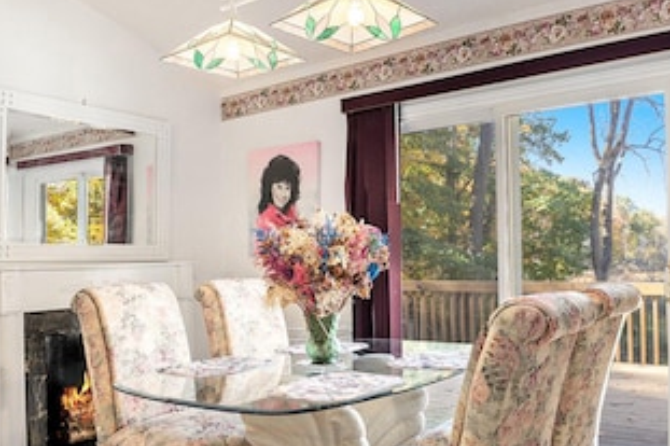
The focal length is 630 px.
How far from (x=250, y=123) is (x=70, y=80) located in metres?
1.25

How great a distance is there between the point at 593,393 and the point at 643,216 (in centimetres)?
147

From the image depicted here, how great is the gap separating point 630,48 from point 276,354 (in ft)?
7.23

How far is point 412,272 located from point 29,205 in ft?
7.65

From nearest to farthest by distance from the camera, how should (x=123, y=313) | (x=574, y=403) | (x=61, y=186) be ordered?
(x=574, y=403) < (x=123, y=313) < (x=61, y=186)

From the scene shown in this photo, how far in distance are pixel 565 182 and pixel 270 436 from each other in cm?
216

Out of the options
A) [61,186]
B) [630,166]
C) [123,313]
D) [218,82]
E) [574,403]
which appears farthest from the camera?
[218,82]

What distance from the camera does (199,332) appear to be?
179 inches

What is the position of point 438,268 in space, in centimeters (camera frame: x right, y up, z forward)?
(65, -29, 390)

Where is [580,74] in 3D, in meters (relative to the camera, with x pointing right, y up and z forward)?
(1.27, 0.76, 3.27)

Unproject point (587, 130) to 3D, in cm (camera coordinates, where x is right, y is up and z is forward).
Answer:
(136, 49, 339)

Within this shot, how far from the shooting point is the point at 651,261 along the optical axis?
3152 mm

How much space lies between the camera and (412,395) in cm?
249

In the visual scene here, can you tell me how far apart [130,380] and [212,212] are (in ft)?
8.18

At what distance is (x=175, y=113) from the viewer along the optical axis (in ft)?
15.2

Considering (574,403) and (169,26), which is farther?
(169,26)

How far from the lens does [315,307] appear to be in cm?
240

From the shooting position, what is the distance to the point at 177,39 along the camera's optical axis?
14.2 feet

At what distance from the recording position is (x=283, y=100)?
455 centimetres

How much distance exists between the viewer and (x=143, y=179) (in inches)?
172

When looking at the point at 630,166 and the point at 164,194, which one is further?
the point at 164,194

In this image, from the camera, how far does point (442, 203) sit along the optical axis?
3.89 metres
